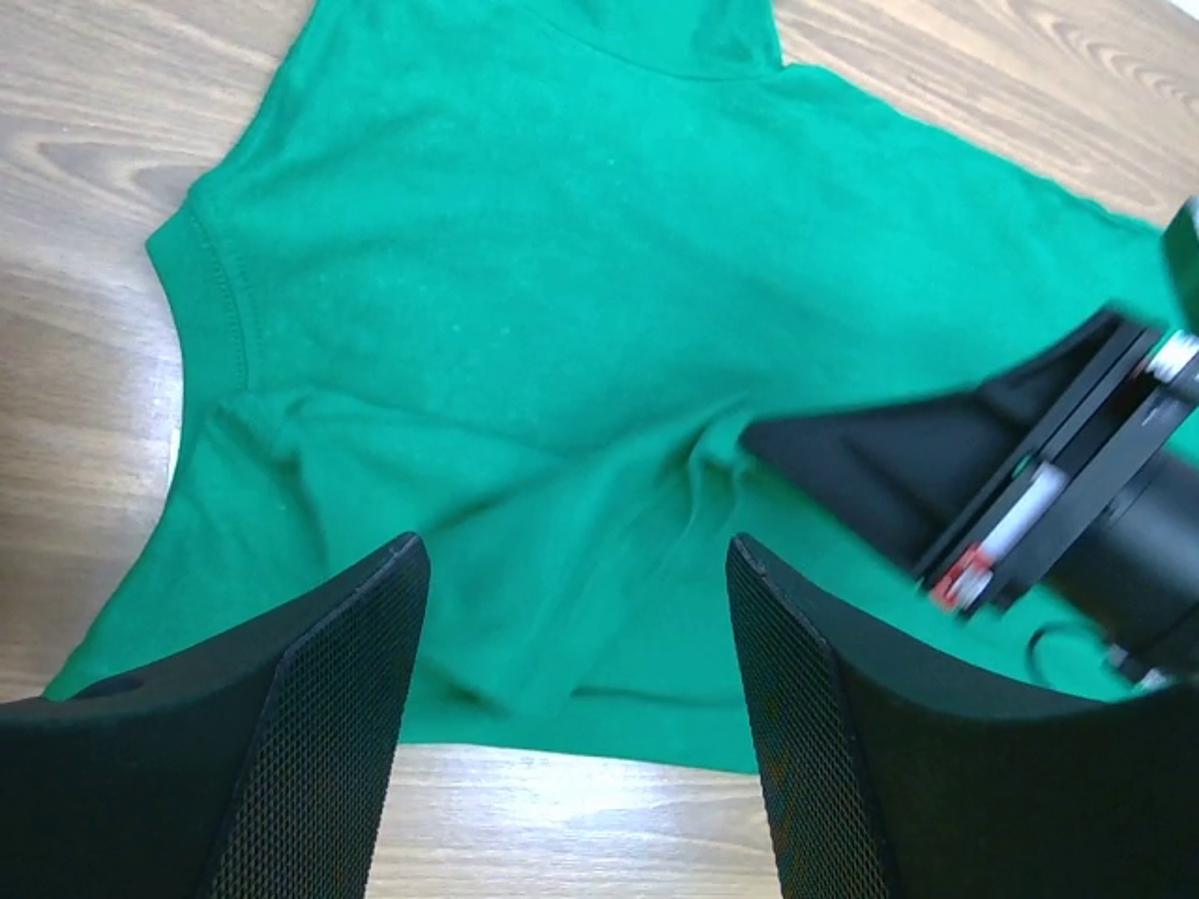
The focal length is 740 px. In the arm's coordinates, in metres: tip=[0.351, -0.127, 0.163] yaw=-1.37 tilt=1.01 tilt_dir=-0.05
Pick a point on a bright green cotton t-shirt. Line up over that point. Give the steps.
Bright green cotton t-shirt: at (514, 248)
Spot straight below the gripper: (448, 537)
Offset right in the image ≈ 0.024 m
Offset up in the image ≈ 0.117 m
Image right, in the arm's axes = (cos(yaw), sin(yaw)) = (cos(-1.37), sin(-1.37)) = (0.199, -0.980)
Image up, in the arm's axes = (-sin(yaw), cos(yaw)) = (0.980, 0.199)
Move = offset right × image right + offset up × image up = 0.024 × (0.199, -0.980) + 0.117 × (0.980, 0.199) = (0.119, 0.000) m
New position = tip + move = (0.351, -0.127) + (0.119, 0.000) = (0.470, -0.127) m
Length of the move = √(0.119² + 0.000²) = 0.119 m
Lined up before moving (within 0.02 m)? 0.119 ≥ 0.02, so no
